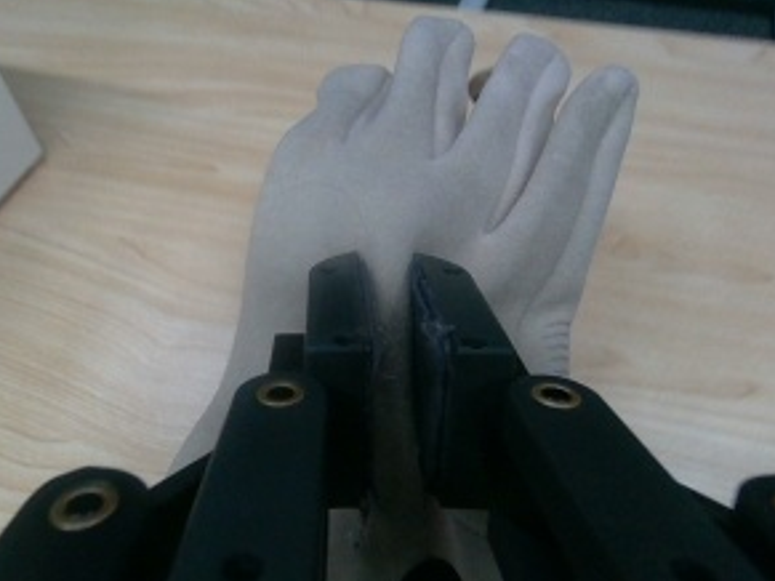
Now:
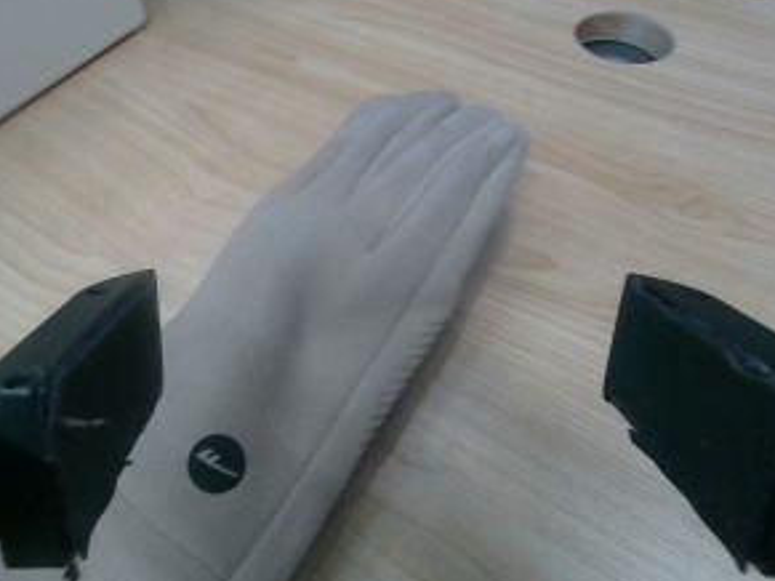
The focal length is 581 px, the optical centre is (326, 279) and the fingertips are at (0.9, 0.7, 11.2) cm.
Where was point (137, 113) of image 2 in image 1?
[65, 261]
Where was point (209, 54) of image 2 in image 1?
[122, 179]
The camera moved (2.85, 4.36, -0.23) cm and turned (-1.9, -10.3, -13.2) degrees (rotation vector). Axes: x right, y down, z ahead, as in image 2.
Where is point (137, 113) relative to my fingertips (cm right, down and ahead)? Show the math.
Same point in image 1: (65, 261)
Lens distortion: small
Corrected for the turn = (65, 261) rotated by (1.9, 10.3, 13.2) degrees = (193, 199)
Parallax in y = 199 - 113 = 86 px
Pixels from centre = 199 - 279 = -80 px
Depth = (focal length * move down - pixels from centre * move ahead) / parallax = (581 * 4.36 - (-80) * (-0.23)) / 86 = (2533.16 - 18.4) / 86 = 2514.76 / 86 = 29.2 cm
Right of the camera = (x - centre x) * depth / focal length = (137 - 326) * 29.2 / 581 = -9.5 cm
Down from the camera = (y - centre y) * depth / focal length = (113 - 279) * 29.2 / 581 = -8.3 cm
From the fingertips = (right, down, depth) - fingertips = (-9.5, -8.3, 29.2) - (0.9, 0.7, 11.2) = (-10.4, -9.0, 18.0) cm
Is that point where the fingertips would close? no
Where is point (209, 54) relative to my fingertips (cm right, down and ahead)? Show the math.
Same point in image 1: (122, 179)
Lens distortion: small
Corrected for the turn = (122, 179) rotated by (1.9, 10.3, 13.2) degrees = (261, 133)
Parallax in y = 133 - 54 = 79 px
Pixels from centre = 133 - 279 = -146 px
Depth = (focal length * move down - pixels from centre * move ahead) / parallax = (581 * 4.36 - (-146) * (-0.23)) / 79 = (2533.16 - 33.58) / 79 = 2499.58 / 79 = 31.6 cm
Right of the camera = (x - centre x) * depth / focal length = (209 - 326) * 31.6 / 581 = -6.4 cm
Down from the camera = (y - centre y) * depth / focal length = (54 - 279) * 31.6 / 581 = -12.2 cm
From the fingertips = (right, down, depth) - fingertips = (-6.4, -12.2, 31.6) - (0.9, 0.7, 11.2) = (-7.3, -12.9, 20.4) cm
Is that point where the fingertips would close? no
